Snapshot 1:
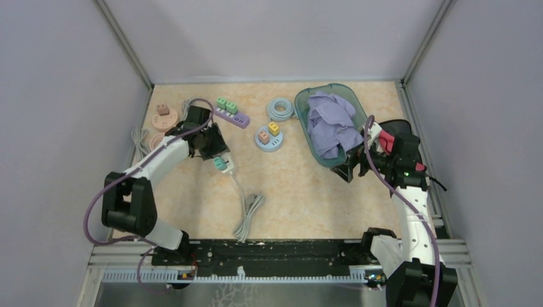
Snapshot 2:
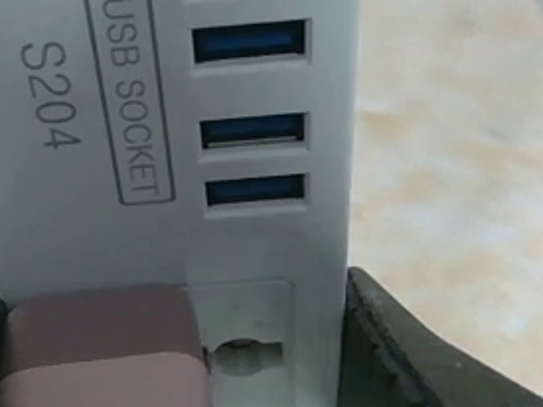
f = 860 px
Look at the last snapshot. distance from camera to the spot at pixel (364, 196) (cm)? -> 25.7 cm
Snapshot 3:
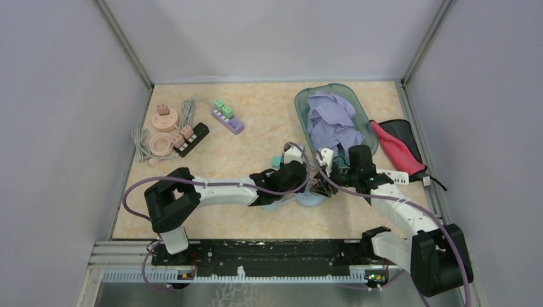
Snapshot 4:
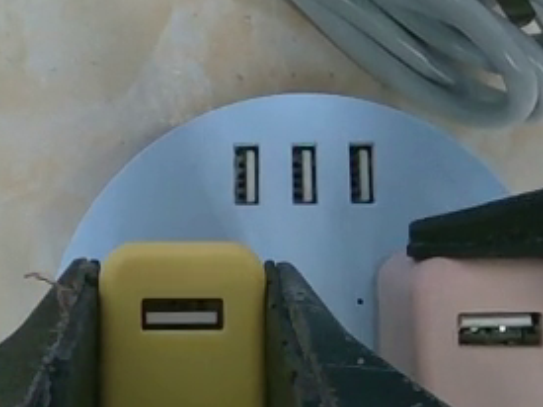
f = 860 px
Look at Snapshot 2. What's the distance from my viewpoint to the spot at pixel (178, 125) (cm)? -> 9.8 cm
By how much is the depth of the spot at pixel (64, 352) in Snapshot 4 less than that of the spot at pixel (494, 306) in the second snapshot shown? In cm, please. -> 19.9 cm
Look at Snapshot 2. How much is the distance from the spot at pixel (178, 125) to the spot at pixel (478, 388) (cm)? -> 4.4 cm
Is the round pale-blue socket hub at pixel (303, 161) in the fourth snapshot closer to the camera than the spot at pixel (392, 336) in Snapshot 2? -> No
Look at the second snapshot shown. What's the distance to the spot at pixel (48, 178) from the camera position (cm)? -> 10.0 cm
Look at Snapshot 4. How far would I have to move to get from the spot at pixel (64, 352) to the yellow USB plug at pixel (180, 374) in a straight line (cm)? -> 3.0 cm
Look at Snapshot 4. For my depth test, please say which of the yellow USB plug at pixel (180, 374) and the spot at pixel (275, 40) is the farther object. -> The spot at pixel (275, 40)
